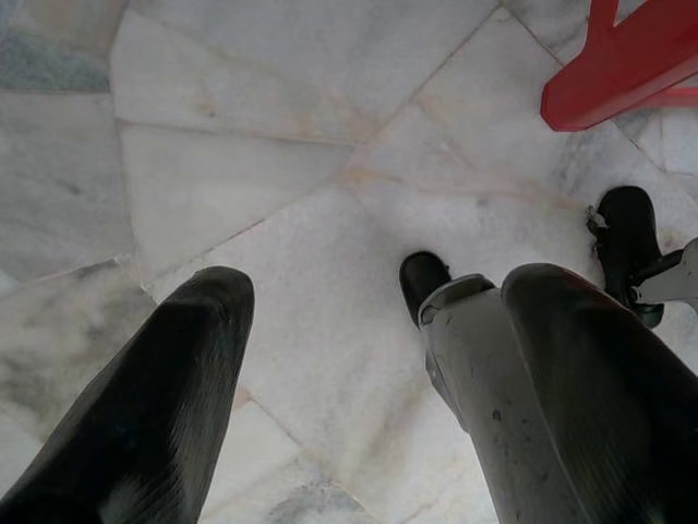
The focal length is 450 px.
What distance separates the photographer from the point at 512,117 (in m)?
0.59

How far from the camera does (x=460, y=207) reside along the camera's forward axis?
24.03 inches

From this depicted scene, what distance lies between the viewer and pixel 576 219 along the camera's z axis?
60.6cm

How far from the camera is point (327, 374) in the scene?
63.8 centimetres

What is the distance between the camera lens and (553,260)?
2.019ft

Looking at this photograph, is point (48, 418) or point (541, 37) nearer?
point (541, 37)

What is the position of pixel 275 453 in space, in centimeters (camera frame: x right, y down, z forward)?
(-11.5, 28.2, 65.6)

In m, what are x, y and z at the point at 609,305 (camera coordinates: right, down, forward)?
(0.047, 0.008, 0.081)

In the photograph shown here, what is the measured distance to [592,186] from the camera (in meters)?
0.60

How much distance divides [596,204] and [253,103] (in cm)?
48.9

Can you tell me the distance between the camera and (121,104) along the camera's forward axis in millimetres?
616

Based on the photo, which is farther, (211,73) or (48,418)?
(48,418)

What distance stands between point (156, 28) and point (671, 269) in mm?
711

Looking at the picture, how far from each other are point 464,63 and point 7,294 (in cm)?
73.9

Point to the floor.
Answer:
[274, 163]

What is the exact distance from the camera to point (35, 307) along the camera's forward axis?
2.159ft

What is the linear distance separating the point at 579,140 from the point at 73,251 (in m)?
0.73
